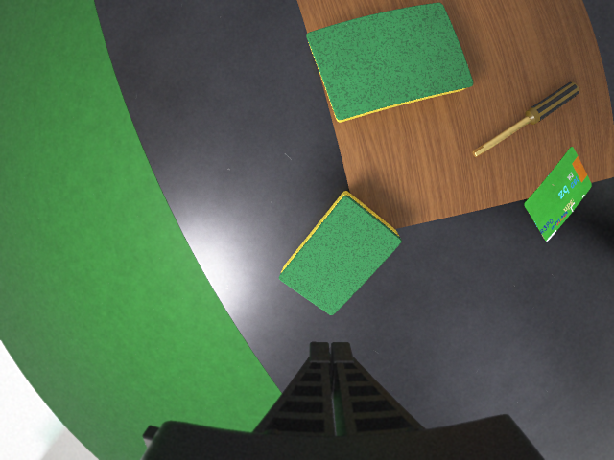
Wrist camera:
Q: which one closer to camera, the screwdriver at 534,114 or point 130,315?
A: That would be the screwdriver at 534,114.
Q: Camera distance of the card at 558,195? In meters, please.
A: That's 0.213 m.
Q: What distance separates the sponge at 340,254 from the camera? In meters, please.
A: 0.230 m.
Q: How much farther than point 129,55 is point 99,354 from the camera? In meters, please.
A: Just about 1.403 m.
